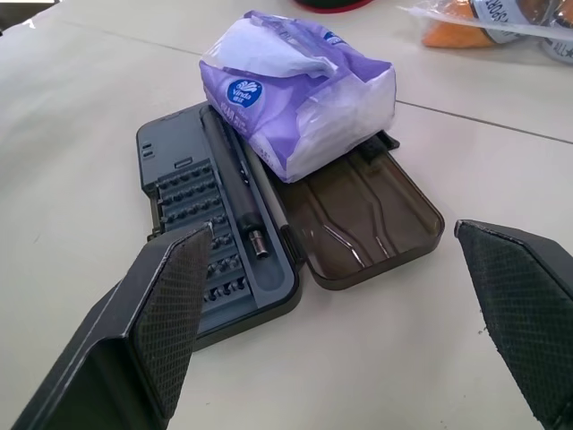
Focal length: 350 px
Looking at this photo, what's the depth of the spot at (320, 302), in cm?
19.8 centimeters

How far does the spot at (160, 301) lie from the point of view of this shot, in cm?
6.7 centimeters

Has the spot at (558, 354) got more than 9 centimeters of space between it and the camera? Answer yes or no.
No

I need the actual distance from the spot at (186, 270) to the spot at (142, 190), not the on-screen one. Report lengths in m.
0.201 meters

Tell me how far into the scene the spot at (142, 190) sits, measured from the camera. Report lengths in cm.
26.2 centimeters

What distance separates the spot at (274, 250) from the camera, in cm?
21.0 centimeters

